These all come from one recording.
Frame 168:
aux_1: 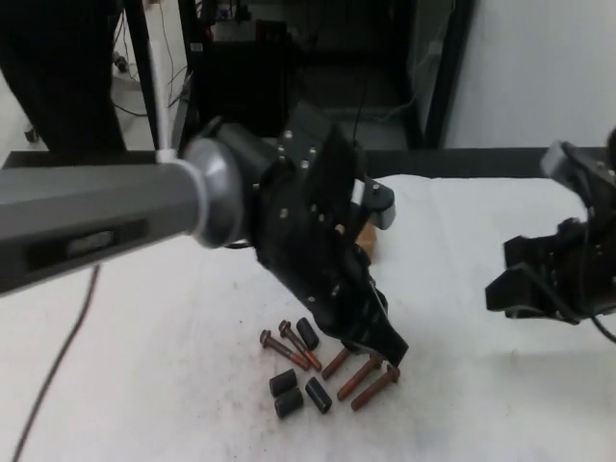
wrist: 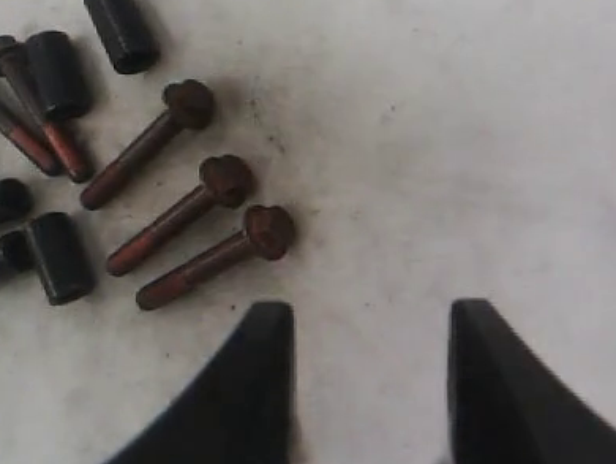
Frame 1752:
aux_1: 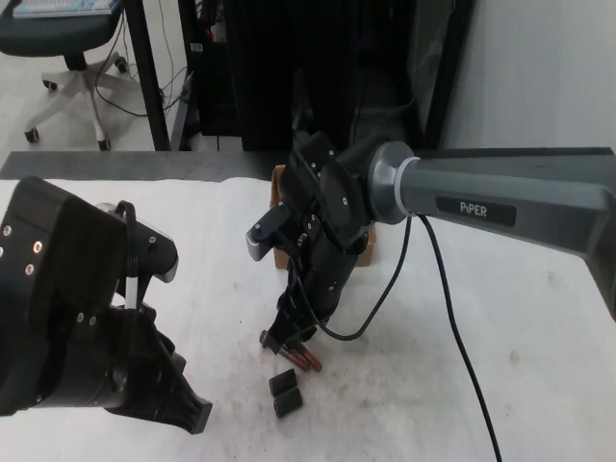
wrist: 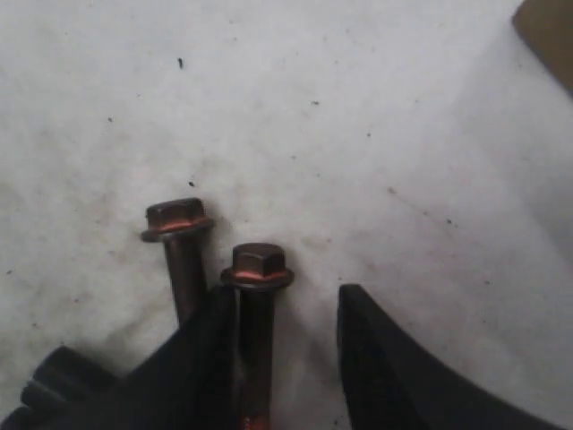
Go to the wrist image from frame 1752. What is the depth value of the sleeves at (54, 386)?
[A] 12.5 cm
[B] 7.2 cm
[A]
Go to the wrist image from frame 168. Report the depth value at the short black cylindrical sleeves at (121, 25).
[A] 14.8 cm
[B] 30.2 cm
[B]
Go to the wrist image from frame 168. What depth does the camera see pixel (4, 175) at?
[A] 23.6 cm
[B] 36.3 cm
[B]
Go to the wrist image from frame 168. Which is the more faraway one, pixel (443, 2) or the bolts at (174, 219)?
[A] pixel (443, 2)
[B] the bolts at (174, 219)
[B]
